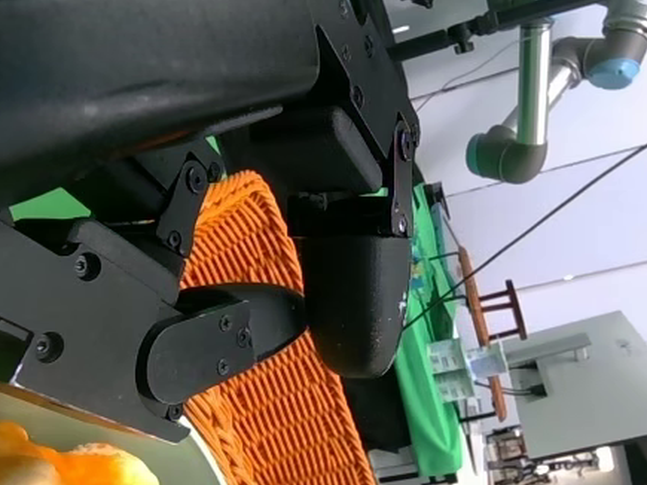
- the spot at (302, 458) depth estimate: 42.9 centimeters
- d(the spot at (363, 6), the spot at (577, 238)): 120.5 centimeters
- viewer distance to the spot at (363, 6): 104.9 centimeters
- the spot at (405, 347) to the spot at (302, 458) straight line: 47.1 centimeters
